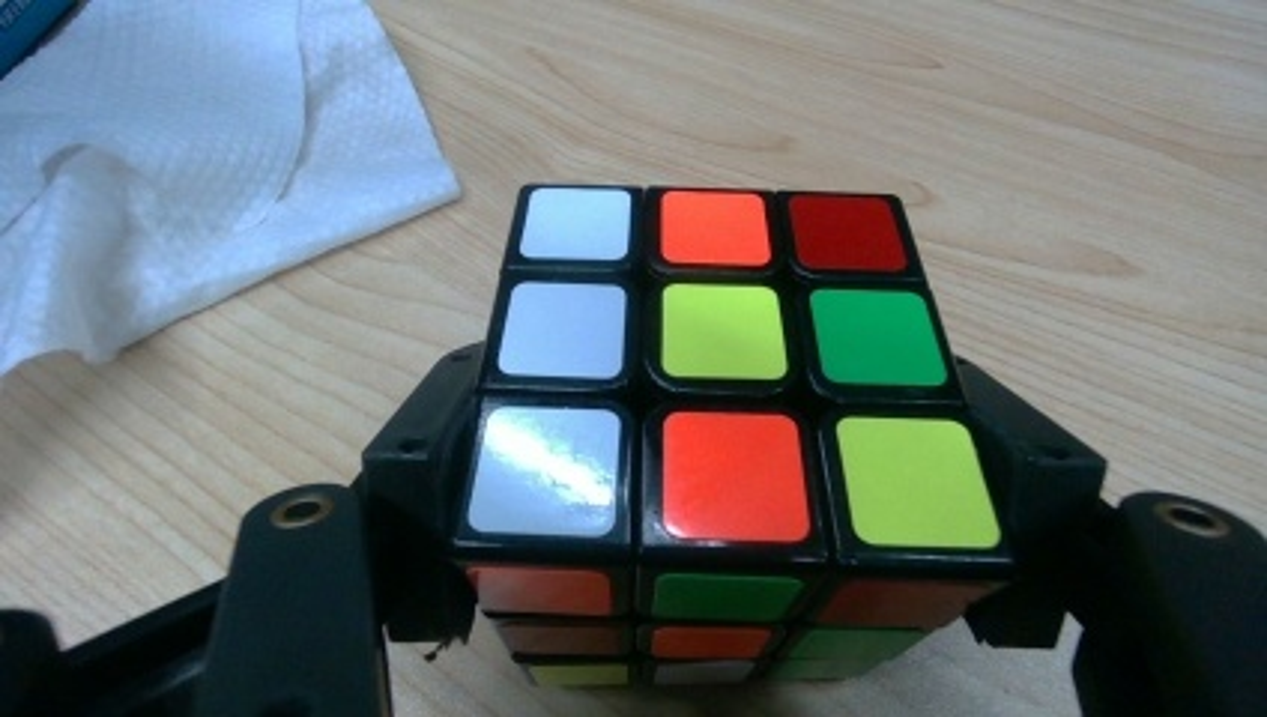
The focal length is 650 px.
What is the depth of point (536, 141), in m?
0.19
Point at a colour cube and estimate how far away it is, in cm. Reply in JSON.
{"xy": [733, 527], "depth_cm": 5.8}
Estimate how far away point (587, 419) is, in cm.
6.4
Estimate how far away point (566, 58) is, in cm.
21.7
